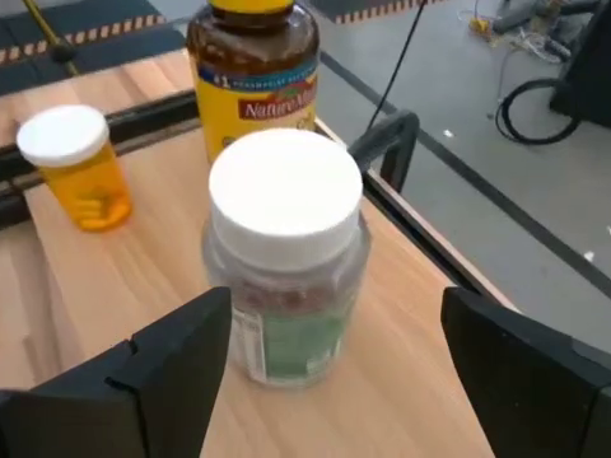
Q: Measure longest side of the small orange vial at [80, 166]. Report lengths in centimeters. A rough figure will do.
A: 7 centimeters
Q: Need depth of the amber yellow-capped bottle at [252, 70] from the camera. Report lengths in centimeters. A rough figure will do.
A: 21 centimeters
